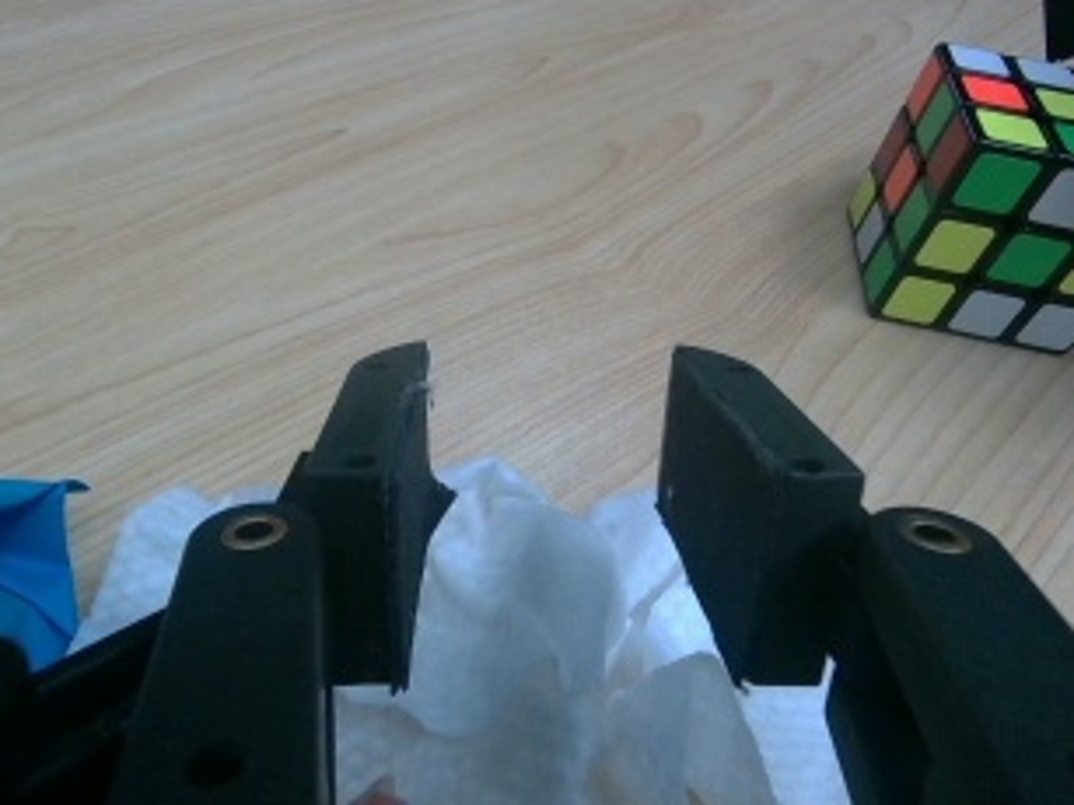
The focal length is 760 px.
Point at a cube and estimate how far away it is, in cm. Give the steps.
Position in the image: (1005, 236)
Endpoints: (993, 340), (1048, 66)
Apparent size = √((1048 − 993)² + (340 − 66)²) = 279 px
True size ≈ 7.4 cm
Depth = focal length × true size ÷ apparent size = 760 × 7.4 ÷ 279 = 20.2 cm
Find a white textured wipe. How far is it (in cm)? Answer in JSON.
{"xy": [575, 705], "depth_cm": 11.4}
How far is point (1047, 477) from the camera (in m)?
0.184
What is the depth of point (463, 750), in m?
0.111
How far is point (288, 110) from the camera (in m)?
0.263
